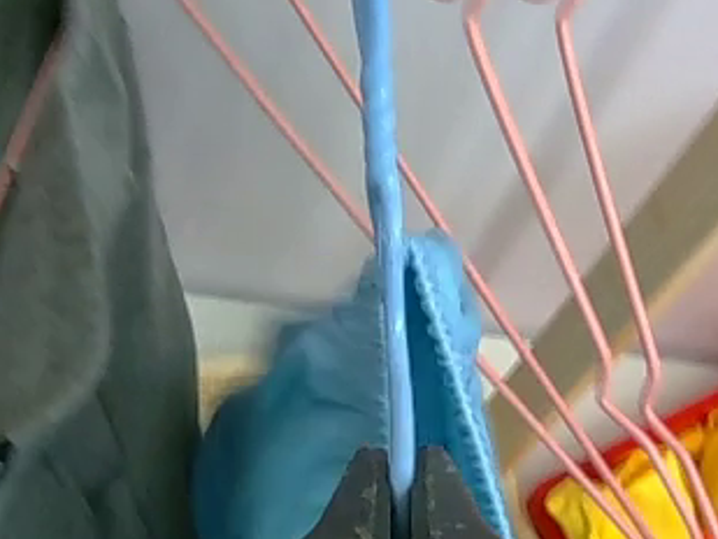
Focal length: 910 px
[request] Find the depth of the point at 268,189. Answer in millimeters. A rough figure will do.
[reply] 669 mm
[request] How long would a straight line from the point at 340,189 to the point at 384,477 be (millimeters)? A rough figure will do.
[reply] 554 mm
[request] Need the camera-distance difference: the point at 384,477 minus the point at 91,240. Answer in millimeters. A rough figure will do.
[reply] -155 mm
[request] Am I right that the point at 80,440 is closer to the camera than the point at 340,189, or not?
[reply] yes
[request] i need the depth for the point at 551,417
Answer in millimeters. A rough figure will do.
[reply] 583 mm
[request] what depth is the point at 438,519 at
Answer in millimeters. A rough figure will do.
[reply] 104 mm
